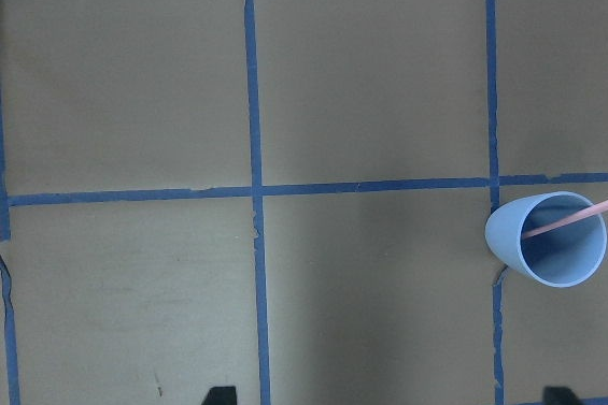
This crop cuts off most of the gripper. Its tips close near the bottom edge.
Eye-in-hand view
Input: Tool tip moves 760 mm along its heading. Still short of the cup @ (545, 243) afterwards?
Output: nope
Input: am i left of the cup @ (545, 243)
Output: yep
